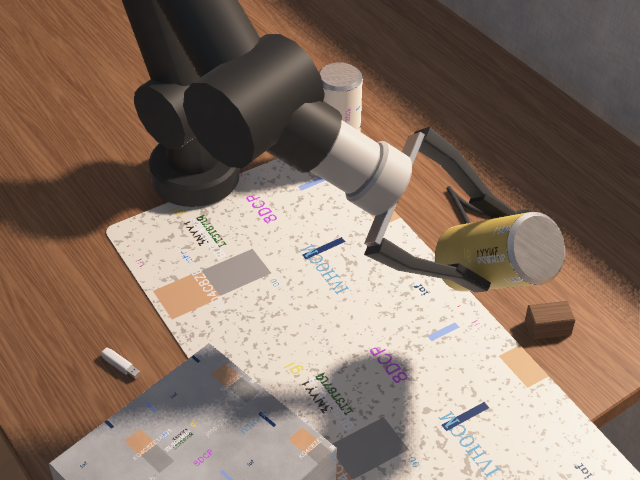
1. Which object lies further away from the lens, the can at (505, 250) or the plug? Tell me briefly.
I'd go with the plug.
2. I'd like the distance from the camera to the block at (549, 320). A rough figure will do. Tell me briefly.
45 inches from the camera.
3. need width of the block at (549, 320)
A rough figure will do. Tell me briefly.
About 2 inches, judging by the image.
4. Across, is the can at (505, 250) bigger than 1 inch?
yes
